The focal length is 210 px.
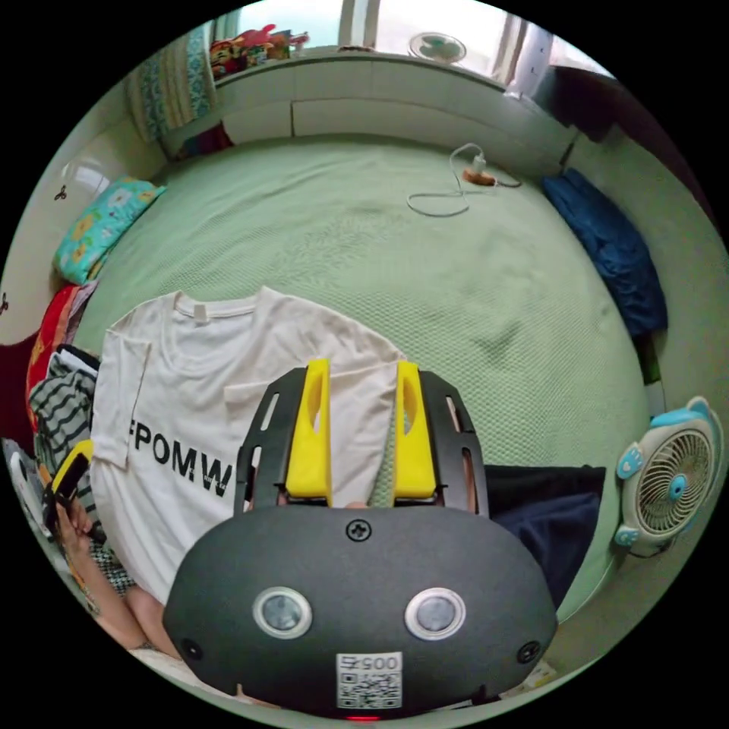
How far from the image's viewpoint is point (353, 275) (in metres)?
0.27

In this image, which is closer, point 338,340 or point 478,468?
point 478,468

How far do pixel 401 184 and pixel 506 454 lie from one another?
561mm

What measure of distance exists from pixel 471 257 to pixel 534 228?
0.31m

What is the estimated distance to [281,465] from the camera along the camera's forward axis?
6.4 centimetres

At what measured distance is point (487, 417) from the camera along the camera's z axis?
0.21 m

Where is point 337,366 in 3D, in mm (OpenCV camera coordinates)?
(-32, -4, 222)

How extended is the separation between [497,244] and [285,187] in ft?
1.59

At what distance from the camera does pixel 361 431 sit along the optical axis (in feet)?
0.66

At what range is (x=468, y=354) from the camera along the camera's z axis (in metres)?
0.24

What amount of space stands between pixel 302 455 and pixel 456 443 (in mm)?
56

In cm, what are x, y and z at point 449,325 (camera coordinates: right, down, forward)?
(10.3, -5.6, 25.0)

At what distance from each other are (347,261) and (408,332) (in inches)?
5.50

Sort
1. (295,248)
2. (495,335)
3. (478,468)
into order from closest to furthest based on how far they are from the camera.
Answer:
(478,468), (495,335), (295,248)

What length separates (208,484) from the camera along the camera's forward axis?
0.573 ft

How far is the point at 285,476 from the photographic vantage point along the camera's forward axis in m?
0.06

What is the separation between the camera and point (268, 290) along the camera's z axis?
0.25 m

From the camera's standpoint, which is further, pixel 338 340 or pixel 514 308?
pixel 514 308

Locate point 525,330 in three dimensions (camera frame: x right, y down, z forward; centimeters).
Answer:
(23.2, -5.8, 25.6)

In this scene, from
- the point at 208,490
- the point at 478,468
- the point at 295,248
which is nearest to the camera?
the point at 478,468

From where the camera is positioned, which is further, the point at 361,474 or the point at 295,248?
the point at 295,248

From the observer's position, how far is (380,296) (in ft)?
0.85

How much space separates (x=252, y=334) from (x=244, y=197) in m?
0.41
